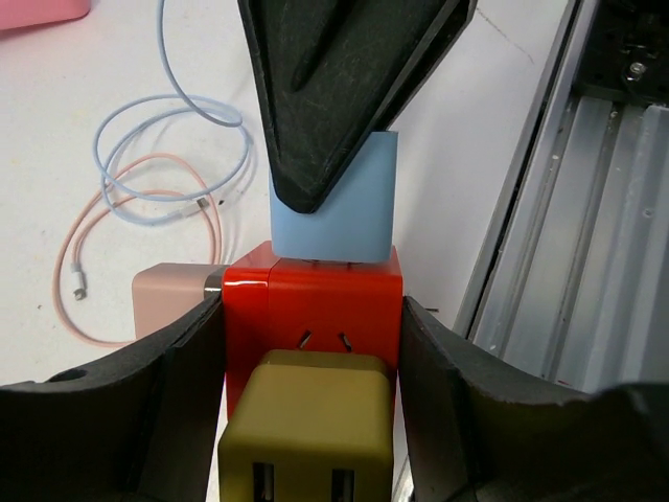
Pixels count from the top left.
Q: How far away from the viewer does the spot at pixel column 279, row 351 sit? Give it in mm.
A: 127 mm
Q: whats closer to the camera the spot at pixel column 420, row 163 or the spot at pixel column 417, row 450
A: the spot at pixel column 417, row 450
Q: distance camera the spot at pixel column 168, row 86
Give it in mm.
A: 374 mm
Q: Looking from the camera, how much further away is the spot at pixel column 409, row 207 than the spot at pixel column 183, row 277? Give it in mm.
A: 131 mm
